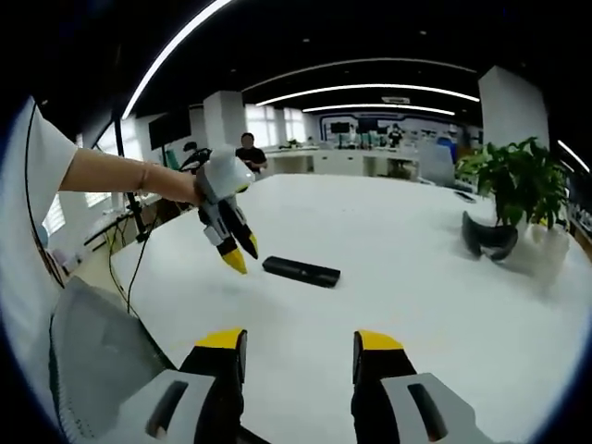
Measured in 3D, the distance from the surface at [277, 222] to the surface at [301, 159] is two hundred sixty-one centimetres.
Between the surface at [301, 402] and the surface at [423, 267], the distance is thirty-two centimetres.
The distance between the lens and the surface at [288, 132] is four hundred twenty-six centimetres.
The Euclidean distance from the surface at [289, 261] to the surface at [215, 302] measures sixteen centimetres.
